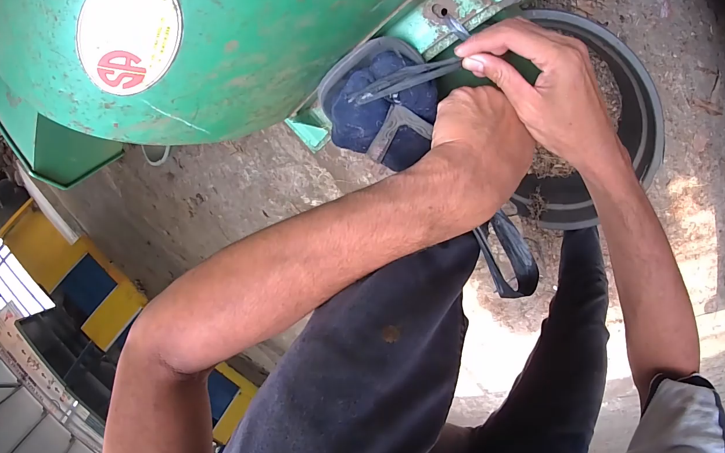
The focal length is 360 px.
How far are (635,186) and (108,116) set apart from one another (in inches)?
15.31

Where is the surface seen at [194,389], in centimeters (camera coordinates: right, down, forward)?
(-11.5, 10.7, 20.4)

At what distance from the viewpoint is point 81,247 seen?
407.2 cm

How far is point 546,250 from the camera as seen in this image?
3.829ft

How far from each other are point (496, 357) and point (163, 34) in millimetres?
1917

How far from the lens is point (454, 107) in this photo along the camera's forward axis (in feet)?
0.828

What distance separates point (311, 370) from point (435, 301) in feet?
0.311

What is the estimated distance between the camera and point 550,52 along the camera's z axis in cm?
19.3

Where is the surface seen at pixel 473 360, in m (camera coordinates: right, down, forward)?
(0.618, 0.722, 1.798)

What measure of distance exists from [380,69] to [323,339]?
200mm

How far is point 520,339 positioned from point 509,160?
1.600 meters

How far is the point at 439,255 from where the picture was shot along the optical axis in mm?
259

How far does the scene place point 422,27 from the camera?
253 mm

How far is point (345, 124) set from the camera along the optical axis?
0.298 meters

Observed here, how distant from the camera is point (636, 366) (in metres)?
0.261

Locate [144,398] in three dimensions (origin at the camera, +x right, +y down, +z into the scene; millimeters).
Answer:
(-141, 104, 177)

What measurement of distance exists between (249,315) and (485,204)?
170mm

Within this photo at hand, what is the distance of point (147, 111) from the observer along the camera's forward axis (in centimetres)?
19.8
